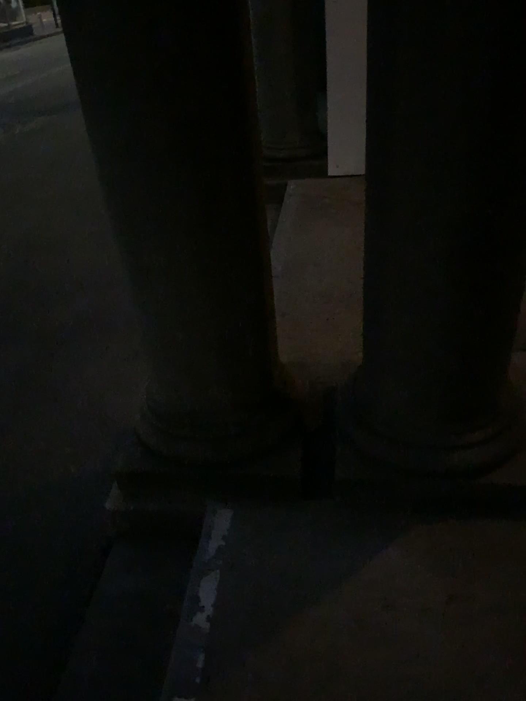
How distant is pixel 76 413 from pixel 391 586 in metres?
1.56

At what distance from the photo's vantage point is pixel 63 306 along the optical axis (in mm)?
3385

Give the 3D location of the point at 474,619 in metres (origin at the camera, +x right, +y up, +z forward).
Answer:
(0.51, -0.66, 1.39)

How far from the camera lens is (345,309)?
2.60 m

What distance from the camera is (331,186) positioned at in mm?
3877

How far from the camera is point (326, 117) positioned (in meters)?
4.08

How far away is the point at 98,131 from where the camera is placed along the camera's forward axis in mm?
1331

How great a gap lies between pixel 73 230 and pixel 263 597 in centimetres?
360

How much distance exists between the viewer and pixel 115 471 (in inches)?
75.7

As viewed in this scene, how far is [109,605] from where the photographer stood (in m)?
1.70

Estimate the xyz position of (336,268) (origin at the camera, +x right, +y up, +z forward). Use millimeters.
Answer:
(381, 378, 2941)

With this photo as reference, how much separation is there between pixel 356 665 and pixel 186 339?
0.89 metres

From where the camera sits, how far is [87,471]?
86.6 inches

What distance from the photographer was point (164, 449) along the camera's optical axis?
1.78m

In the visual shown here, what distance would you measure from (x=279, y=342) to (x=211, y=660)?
4.29ft

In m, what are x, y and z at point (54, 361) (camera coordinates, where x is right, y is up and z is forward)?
(-1.03, -0.09, 2.89)
